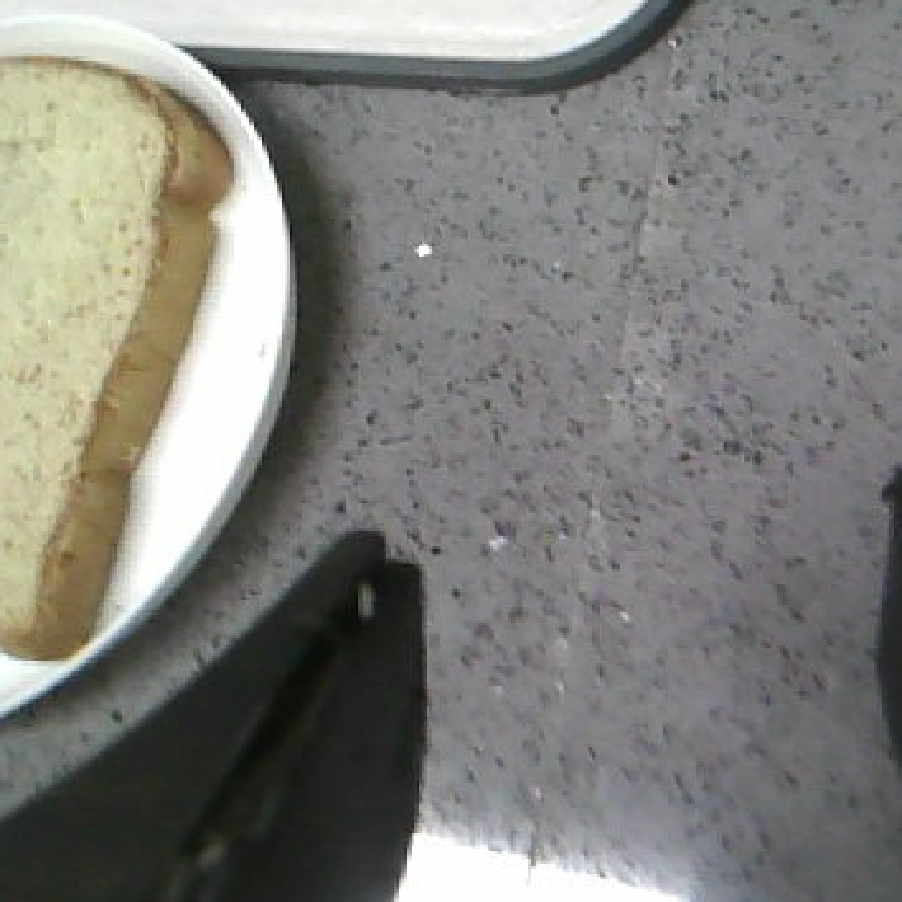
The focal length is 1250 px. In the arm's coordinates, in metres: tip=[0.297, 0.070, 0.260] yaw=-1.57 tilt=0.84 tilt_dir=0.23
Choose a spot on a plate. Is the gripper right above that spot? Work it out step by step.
Plate: at (250, 329)
Going straight down, the gripper lands at: (835, 754)
Offset right in the image ≈ -0.128 m
Offset up in the image ≈ 0.098 m
Image right, in the arm's axes = (cos(yaw), sin(yaw)) = (cos(-1.57), sin(-1.57)) = (0.001, -1.000)
Image up, in the arm's axes = (-sin(yaw), cos(yaw)) = (1.000, 0.001)
Move = offset right × image right + offset up × image up = -0.128 × (0.001, -1.000) + 0.098 × (1.000, 0.001) = (0.098, 0.128) m
Goal = tip + move = (0.297, 0.070) + (0.098, 0.128) = (0.395, 0.198) m
Distance to move = √(0.098² + 0.128²) = 0.161 m
Lined up (within 0.02 m)? 0.161 ≥ 0.02, so no
